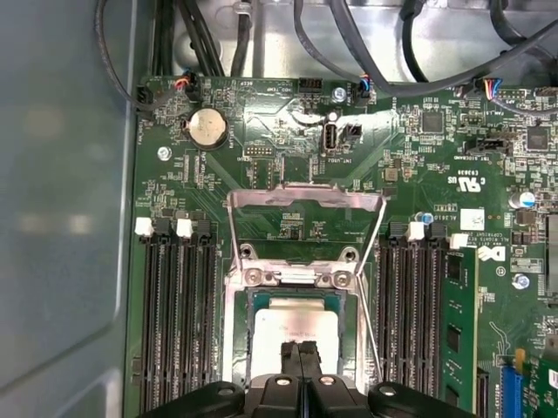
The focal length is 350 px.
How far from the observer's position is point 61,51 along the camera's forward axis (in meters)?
0.126

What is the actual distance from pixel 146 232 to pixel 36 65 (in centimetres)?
8.3

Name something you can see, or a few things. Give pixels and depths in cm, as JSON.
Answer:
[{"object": "cpu", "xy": [292, 321], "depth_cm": 17.6}, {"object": "motherboard socket", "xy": [240, 349], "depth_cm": 18.2}]

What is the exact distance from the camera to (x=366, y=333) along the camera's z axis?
0.599 ft

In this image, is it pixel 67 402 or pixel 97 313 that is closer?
pixel 67 402

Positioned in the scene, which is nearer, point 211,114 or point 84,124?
point 84,124

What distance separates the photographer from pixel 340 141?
0.620 feet

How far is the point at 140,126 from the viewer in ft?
0.621

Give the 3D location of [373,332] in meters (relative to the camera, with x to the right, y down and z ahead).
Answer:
(0.051, 0.063, 0.182)

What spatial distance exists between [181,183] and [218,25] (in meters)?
0.102

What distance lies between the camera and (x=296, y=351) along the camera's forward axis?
0.481ft

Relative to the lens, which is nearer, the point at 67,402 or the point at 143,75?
the point at 67,402

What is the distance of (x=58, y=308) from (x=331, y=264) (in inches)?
4.85

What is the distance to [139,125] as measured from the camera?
18.9cm

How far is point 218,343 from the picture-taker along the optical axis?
18.3cm

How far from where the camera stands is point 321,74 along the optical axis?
0.665 ft

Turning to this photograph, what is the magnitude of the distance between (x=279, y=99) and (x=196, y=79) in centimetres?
4.5

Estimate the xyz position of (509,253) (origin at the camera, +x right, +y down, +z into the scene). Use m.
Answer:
(0.126, 0.022, 0.186)
